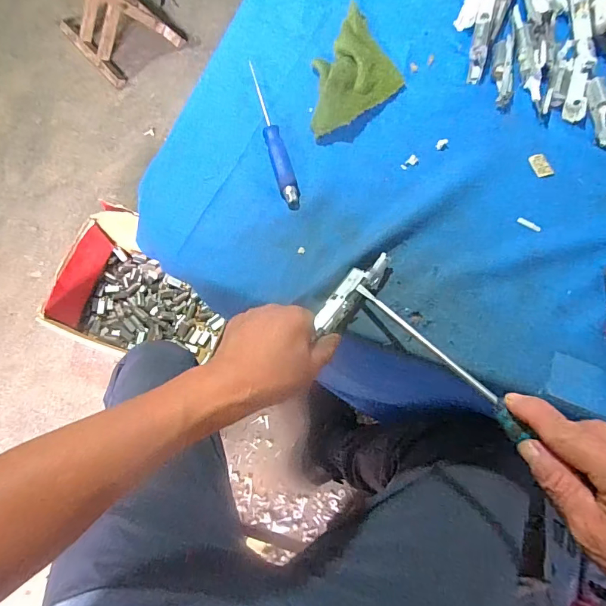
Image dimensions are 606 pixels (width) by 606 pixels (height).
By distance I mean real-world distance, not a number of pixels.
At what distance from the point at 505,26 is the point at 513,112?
4.64 inches

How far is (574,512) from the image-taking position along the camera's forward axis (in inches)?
10.31

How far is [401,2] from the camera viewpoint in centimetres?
53.1

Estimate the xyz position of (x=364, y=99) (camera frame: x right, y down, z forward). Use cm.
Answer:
(6.3, -22.1, 46.2)

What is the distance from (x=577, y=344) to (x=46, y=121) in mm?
1405

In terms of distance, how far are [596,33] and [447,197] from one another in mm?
271

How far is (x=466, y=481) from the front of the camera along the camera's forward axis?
488mm

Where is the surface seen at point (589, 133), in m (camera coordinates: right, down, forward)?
(0.301, -0.180, 0.478)

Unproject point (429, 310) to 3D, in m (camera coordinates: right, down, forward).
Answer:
(0.115, 0.007, 0.404)

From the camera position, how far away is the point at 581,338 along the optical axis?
0.407 meters

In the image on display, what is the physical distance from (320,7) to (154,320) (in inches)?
28.77

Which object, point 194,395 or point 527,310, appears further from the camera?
point 527,310

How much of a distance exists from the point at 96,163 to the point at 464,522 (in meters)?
1.227

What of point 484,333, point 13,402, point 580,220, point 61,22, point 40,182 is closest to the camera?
point 484,333

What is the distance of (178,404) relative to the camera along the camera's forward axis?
278 mm

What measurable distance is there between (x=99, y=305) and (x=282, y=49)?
2.491 feet

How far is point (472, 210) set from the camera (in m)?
0.443

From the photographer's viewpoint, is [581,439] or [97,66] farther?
[97,66]

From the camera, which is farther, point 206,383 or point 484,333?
point 484,333

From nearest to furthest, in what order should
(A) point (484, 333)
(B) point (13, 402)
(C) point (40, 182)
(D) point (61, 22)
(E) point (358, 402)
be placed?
(A) point (484, 333) < (E) point (358, 402) < (B) point (13, 402) < (C) point (40, 182) < (D) point (61, 22)

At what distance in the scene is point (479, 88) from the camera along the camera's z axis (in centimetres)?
48.8

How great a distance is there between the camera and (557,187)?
45.8 centimetres

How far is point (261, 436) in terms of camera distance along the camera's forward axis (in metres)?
0.965
